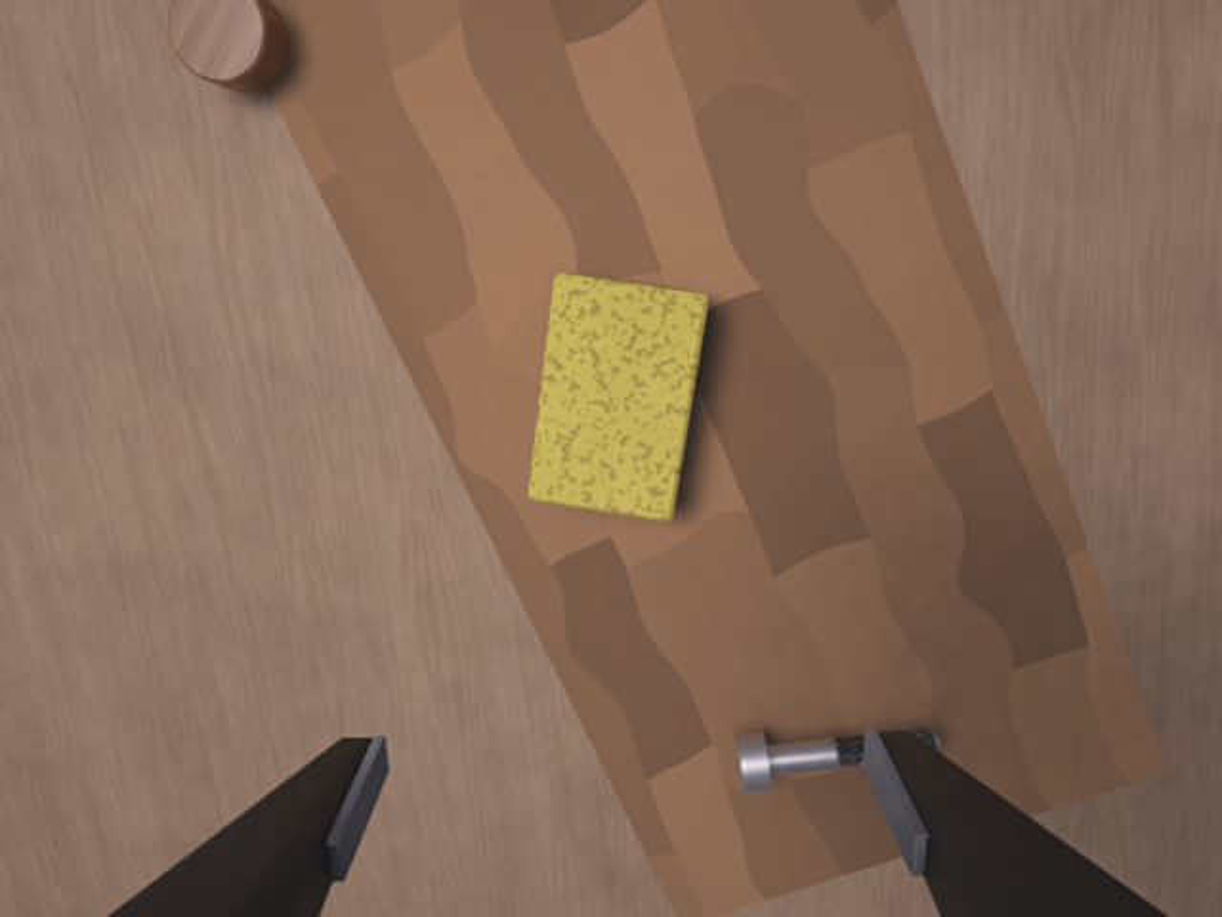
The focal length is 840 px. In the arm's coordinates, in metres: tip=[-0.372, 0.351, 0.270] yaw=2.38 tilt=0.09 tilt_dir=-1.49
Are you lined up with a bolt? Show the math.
Bolt: pixel (800, 757)
Spot straight below the gripper: (661, 420)
Error right in the picture ≈ 0.071 m
Error up in the picture ≈ -0.179 m
Picture right, in the arm's axes = (cos(yaw), sin(yaw)) = (cos(2.38), sin(2.38)) = (-0.724, 0.690)
Picture up, in the arm's axes = (-sin(yaw), cos(yaw)) = (-0.690, -0.724)
Move = error right × picture right + error up × picture up = 0.071 × (-0.724, 0.690) + (-0.179) × (-0.690, -0.724) = (0.072, 0.179) m
New position = tip + move = (-0.372, 0.351) + (0.072, 0.179) = (-0.300, 0.530) m
Distance to move = √(0.072² + 0.179²) = 0.193 m
Lined up (within 0.02 m)? 0.193 ≥ 0.02, so no
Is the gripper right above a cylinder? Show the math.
Cylinder: pixel (230, 41)
Spot straight below the gripper: (661, 420)
Error right in the picture ≈ -0.190 m
Error up in the picture ≈ 0.169 m
Picture right, in the arm's axes = (cos(yaw), sin(yaw)) = (cos(2.38), sin(2.38)) = (-0.724, 0.690)
Picture up, in the arm's axes = (-sin(yaw), cos(yaw)) = (-0.690, -0.724)
Move = error right × picture right + error up × picture up = -0.190 × (-0.724, 0.690) + 0.169 × (-0.690, -0.724) = (0.021, -0.253) m
New position = tip + move = (-0.372, 0.351) + (0.021, -0.253) = (-0.351, 0.098) m
Distance to move = √(0.021² + (-0.253)²) = 0.254 m
Lined up (within 0.02 m)? 0.254 ≥ 0.02, so no
